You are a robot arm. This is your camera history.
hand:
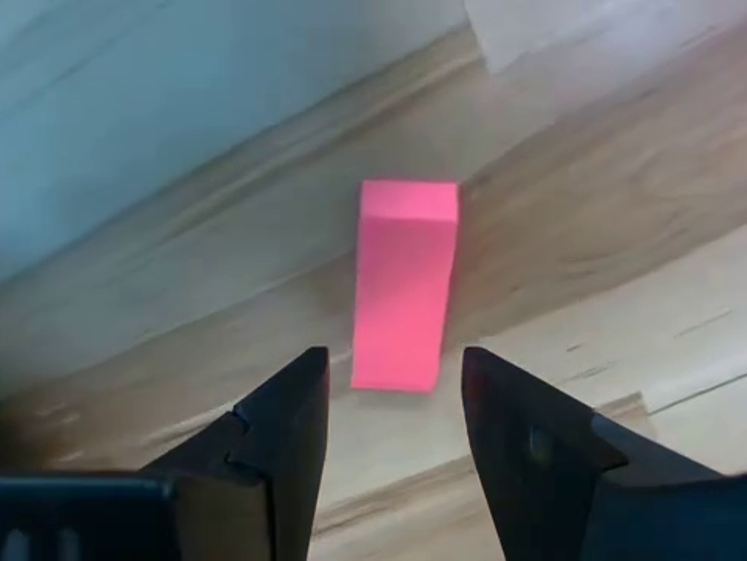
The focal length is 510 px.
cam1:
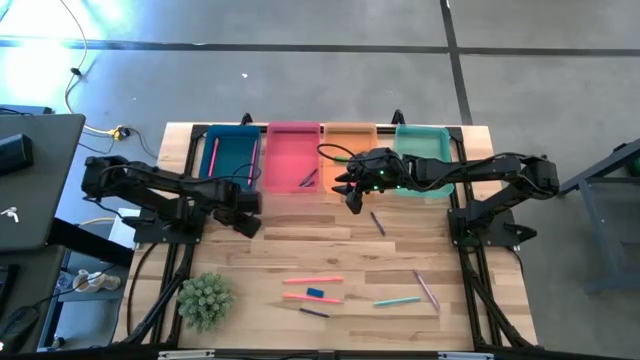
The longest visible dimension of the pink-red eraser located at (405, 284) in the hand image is 0.05 m.
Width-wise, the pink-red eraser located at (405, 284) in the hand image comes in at 0.02 m.
